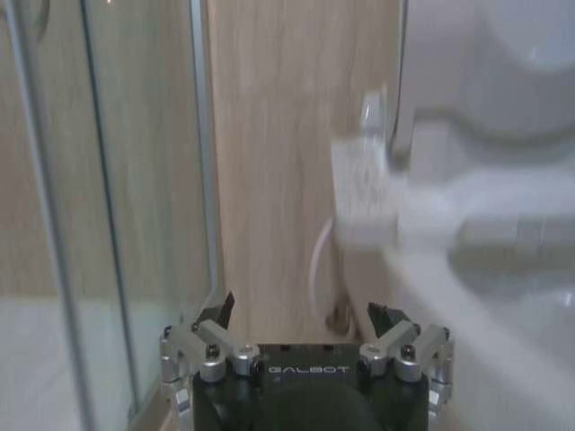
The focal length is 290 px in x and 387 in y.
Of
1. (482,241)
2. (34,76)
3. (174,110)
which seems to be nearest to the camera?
(34,76)

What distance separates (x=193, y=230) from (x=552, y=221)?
669 millimetres

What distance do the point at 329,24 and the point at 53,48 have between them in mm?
540

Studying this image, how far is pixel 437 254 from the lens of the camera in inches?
14.35

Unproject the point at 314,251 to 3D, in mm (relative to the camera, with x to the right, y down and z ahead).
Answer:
(69, 64, 756)

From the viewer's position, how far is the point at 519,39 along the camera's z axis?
1.235 feet

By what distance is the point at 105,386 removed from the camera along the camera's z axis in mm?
449

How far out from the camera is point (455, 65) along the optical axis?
36.8cm

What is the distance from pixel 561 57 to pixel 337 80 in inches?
16.22

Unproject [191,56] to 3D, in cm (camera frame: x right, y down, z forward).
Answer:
(-22.8, -28.9, 68.7)

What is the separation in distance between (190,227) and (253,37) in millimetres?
377

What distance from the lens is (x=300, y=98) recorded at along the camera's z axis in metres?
0.71

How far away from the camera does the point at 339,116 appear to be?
706mm

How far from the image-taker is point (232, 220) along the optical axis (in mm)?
749

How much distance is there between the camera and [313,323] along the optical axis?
771 millimetres

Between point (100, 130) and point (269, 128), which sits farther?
point (269, 128)

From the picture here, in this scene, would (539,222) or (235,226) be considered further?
(235,226)

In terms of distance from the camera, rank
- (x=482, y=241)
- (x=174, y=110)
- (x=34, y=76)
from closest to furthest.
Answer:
(x=34, y=76) → (x=482, y=241) → (x=174, y=110)

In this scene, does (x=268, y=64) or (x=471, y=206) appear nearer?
(x=471, y=206)

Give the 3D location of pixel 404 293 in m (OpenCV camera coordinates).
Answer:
(0.131, 0.063, 0.325)

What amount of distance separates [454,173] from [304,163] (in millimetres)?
372

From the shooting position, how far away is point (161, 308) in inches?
24.11

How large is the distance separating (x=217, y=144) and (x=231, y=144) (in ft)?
0.11
